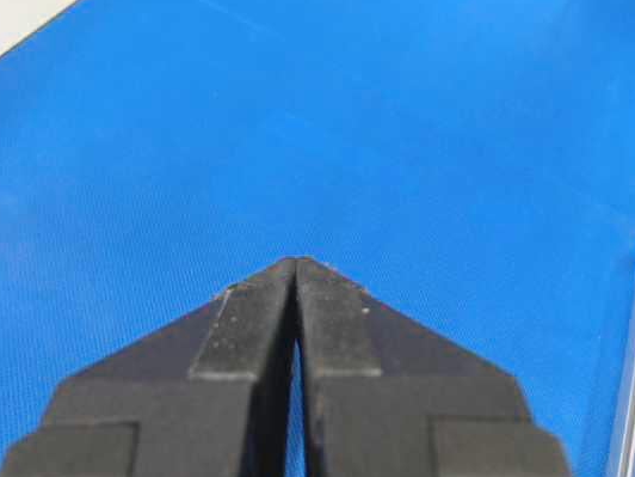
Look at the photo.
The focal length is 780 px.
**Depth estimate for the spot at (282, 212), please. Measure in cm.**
Seen from the camera, the spot at (282, 212) lies at a depth of 30.4 cm.

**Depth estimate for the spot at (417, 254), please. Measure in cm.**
Seen from the camera, the spot at (417, 254) lies at a depth of 30.5 cm.

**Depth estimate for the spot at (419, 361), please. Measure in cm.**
Seen from the camera, the spot at (419, 361) lies at a depth of 9.2 cm.

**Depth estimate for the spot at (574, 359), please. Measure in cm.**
Seen from the camera, the spot at (574, 359) lies at a depth of 28.8 cm.

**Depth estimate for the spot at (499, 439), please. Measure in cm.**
Seen from the camera, the spot at (499, 439) lies at a depth of 7.3 cm.

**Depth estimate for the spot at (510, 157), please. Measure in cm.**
Seen from the camera, the spot at (510, 157) lies at a depth of 35.9 cm.

